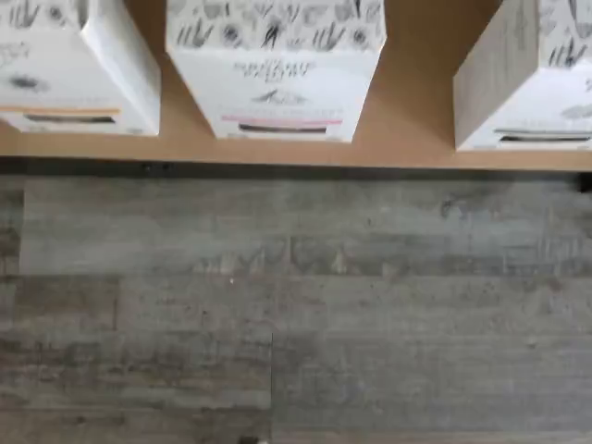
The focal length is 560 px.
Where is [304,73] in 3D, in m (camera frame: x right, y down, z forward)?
(0.000, -0.096, 0.337)

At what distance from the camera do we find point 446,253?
1.796 ft

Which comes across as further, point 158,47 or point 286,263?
point 286,263

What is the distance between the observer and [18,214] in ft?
1.808

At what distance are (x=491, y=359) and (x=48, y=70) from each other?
44.4 centimetres

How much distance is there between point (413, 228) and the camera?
551 mm

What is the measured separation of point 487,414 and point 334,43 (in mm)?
383

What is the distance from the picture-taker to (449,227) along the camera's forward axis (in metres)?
0.551

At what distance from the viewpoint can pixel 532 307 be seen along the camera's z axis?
1.773 feet

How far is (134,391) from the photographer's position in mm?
528

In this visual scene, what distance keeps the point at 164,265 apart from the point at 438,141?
11.17 inches

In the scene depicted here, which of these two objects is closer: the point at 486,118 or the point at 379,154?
the point at 486,118

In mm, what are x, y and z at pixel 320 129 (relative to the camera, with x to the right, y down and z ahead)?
(13, -83, 449)

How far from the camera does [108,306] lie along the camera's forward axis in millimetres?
539

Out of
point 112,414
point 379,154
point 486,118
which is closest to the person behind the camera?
point 486,118

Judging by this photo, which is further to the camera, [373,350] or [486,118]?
[373,350]

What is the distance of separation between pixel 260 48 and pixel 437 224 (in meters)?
0.302

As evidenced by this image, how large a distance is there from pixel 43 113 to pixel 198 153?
12.4cm

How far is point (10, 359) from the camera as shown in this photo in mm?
534

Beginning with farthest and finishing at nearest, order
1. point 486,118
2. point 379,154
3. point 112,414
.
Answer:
point 112,414 > point 379,154 > point 486,118

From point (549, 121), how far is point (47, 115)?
1.246 ft

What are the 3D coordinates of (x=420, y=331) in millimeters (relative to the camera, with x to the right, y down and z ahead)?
(112, 95, 536)

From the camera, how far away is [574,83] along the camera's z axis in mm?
332
